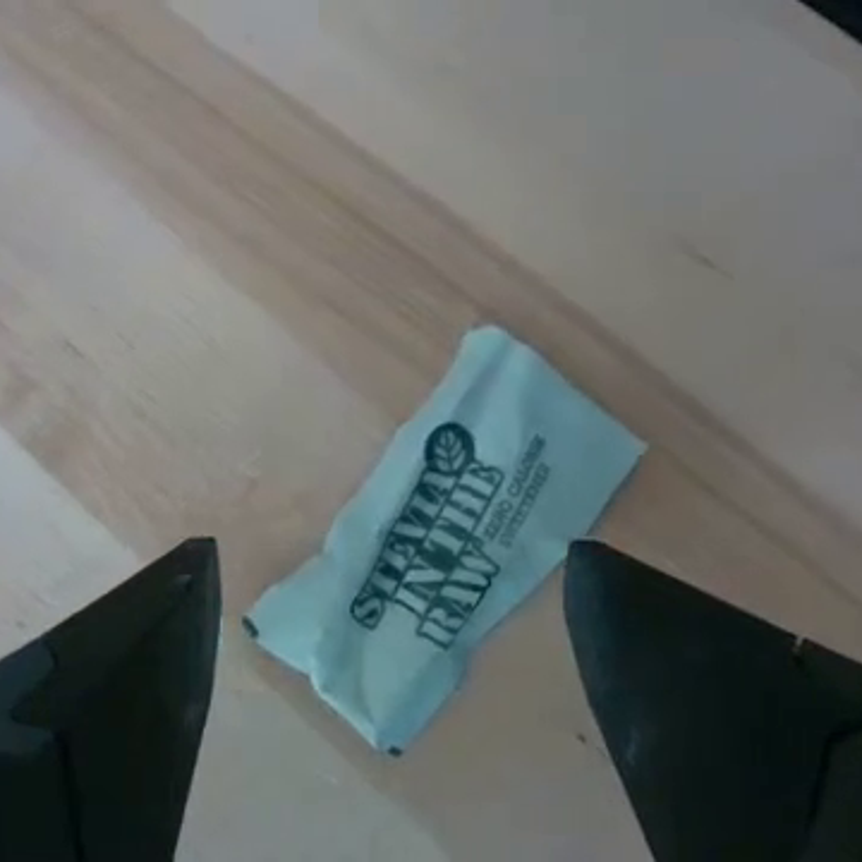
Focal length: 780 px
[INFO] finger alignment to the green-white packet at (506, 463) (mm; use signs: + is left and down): -18, -11
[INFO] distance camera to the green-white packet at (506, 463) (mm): 119
